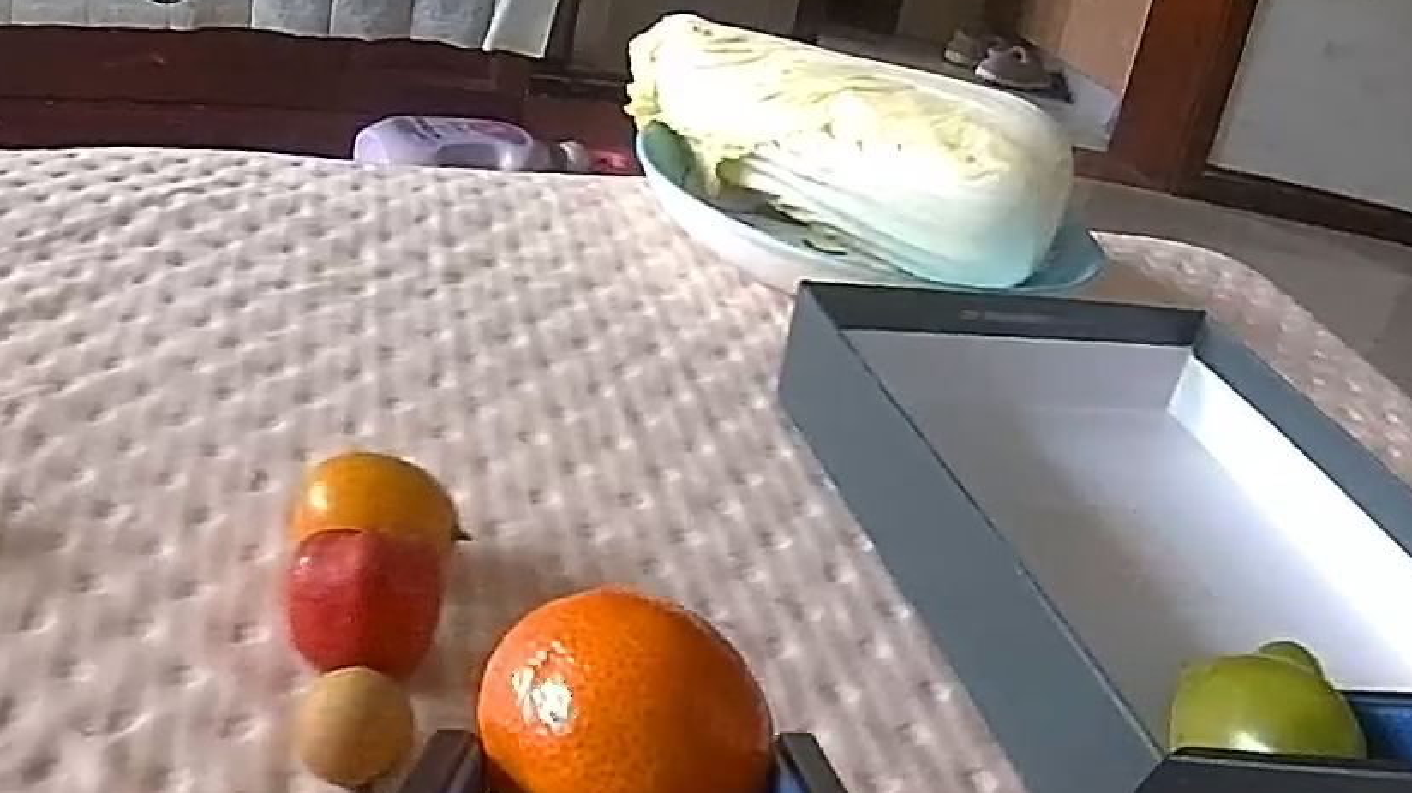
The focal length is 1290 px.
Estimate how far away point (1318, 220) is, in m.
2.731
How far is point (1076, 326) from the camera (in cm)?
43.6
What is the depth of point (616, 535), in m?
0.340
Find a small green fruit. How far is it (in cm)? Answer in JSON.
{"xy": [1251, 701], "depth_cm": 16.0}
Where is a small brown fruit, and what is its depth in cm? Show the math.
Position in the image: (357, 723)
Edge pixels: (295, 728), (413, 728)
Size in pixels = 413 − 295 = 118 px
True size ≈ 2.3 cm
Depth = focal length × true size ÷ size in pixels = 1290 × 2.3 ÷ 118 = 25.1 cm
